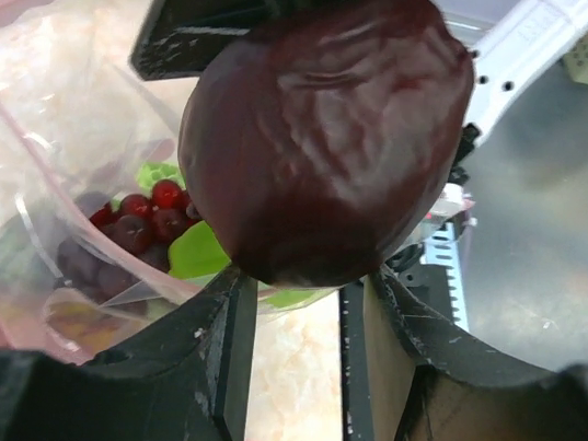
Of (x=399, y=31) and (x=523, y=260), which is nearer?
(x=399, y=31)

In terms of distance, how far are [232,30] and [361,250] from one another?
0.370 feet

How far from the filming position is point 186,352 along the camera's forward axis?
0.253ft

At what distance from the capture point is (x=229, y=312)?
105mm

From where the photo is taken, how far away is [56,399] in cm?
4.1

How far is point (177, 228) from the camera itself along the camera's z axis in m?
0.263

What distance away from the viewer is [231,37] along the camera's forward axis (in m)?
0.187

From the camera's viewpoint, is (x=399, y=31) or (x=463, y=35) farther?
(x=463, y=35)

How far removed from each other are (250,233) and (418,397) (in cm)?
5.2

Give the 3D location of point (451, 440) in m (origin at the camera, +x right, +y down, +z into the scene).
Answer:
(0.019, 0.027, 0.057)

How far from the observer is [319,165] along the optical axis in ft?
0.324

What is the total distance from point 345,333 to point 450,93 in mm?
356

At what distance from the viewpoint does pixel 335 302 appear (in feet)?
1.470

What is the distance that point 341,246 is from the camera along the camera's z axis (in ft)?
0.352

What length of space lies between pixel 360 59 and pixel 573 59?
0.697 meters

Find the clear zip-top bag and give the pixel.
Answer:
[34, 166]

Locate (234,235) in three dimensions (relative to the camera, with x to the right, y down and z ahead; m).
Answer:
(-0.014, 0.003, 0.110)

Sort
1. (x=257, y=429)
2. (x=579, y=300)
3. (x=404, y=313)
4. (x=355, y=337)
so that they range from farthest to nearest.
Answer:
1. (x=579, y=300)
2. (x=355, y=337)
3. (x=257, y=429)
4. (x=404, y=313)
